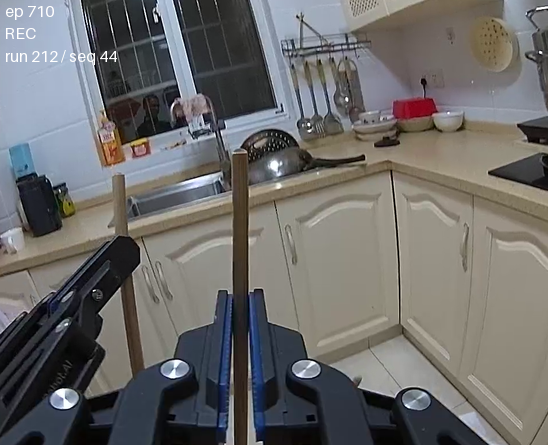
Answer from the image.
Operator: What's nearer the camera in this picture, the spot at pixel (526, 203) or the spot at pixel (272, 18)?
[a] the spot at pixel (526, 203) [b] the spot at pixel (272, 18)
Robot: [a] the spot at pixel (526, 203)
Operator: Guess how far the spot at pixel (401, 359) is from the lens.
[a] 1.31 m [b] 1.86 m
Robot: [a] 1.31 m
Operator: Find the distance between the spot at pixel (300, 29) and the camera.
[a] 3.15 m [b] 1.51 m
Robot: [b] 1.51 m
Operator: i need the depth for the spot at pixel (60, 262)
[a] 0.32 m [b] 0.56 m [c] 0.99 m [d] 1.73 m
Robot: [c] 0.99 m
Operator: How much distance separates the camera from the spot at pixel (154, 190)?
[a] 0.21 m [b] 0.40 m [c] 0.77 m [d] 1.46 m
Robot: [d] 1.46 m
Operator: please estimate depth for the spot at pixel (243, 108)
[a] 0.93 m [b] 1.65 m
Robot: [b] 1.65 m
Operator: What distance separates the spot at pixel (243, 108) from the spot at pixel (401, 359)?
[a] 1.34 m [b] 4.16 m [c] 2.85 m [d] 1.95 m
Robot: [a] 1.34 m
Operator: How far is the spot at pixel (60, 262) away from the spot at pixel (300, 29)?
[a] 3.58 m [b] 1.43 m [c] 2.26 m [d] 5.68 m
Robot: [b] 1.43 m
